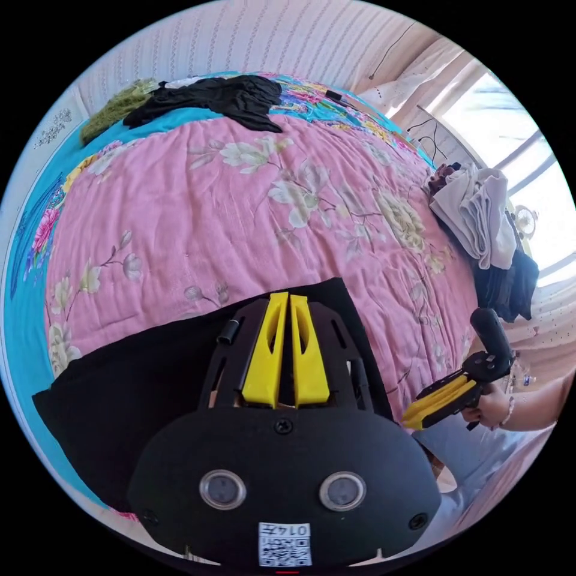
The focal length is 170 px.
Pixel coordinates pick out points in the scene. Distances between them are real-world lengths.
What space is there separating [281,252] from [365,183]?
31.1 centimetres

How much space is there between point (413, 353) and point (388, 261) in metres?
0.191

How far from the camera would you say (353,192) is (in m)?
0.326

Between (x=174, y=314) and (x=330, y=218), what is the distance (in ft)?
0.947

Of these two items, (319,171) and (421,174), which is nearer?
(319,171)

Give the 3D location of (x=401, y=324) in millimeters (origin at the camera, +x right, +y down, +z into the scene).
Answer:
(206, 58, 272)

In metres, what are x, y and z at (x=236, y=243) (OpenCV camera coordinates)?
(-0.074, -0.069, 0.220)

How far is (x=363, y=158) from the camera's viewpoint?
0.372m

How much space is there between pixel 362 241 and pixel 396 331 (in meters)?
0.179

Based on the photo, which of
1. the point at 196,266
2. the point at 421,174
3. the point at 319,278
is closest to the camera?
the point at 196,266

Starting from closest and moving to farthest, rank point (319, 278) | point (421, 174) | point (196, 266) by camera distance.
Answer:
point (196, 266)
point (319, 278)
point (421, 174)

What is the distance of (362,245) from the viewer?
298 mm

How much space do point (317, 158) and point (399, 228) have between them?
0.257 meters

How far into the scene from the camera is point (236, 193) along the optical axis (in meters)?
0.239

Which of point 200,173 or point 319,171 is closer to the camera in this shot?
point 200,173

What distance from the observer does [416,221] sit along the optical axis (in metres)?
0.377

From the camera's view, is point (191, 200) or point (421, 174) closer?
point (191, 200)

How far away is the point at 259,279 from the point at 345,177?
32.1 cm

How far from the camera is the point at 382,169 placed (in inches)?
15.31

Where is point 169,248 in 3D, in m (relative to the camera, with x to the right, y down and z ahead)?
(-0.165, -0.061, 0.192)

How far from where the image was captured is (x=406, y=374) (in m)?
0.252

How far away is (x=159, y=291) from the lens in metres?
0.177

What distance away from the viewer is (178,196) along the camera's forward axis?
211 millimetres
